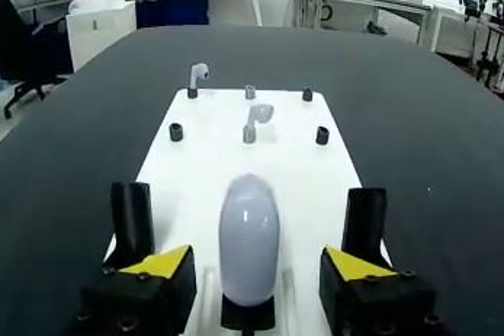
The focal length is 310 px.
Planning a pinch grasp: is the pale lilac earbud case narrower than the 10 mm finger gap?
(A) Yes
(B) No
(B) No

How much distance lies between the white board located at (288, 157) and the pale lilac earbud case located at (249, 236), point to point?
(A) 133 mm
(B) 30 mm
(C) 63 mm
(A) 133 mm

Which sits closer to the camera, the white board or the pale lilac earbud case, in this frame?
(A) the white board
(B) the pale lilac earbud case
(B) the pale lilac earbud case

